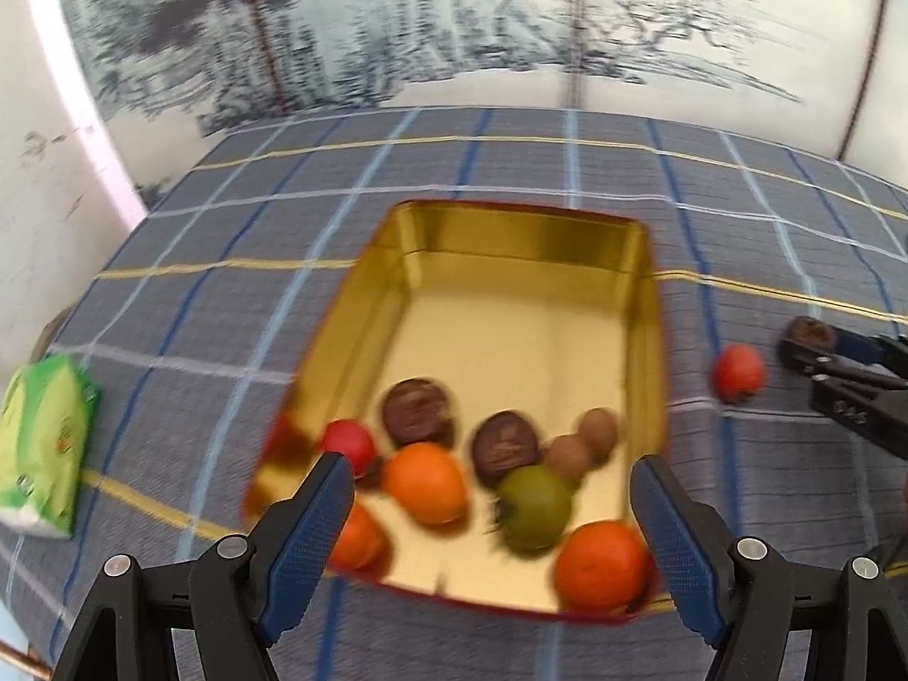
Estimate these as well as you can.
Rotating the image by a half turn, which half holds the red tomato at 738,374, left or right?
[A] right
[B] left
B
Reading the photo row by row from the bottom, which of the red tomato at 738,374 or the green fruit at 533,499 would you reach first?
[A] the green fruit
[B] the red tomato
A
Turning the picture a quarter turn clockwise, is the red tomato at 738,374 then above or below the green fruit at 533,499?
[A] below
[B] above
A
